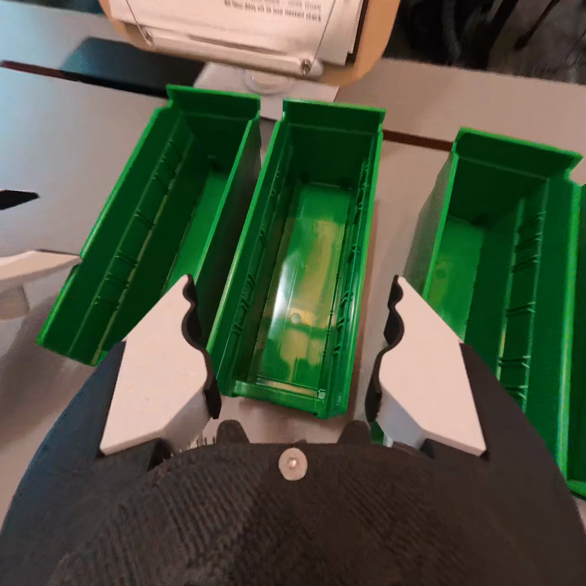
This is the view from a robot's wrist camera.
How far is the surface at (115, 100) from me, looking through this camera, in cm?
40.7
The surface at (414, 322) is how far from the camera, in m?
0.092
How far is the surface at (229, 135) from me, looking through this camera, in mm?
299
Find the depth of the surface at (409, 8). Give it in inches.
61.2
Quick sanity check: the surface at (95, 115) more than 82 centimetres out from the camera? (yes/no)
No.
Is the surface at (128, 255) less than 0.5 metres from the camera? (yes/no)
Yes.
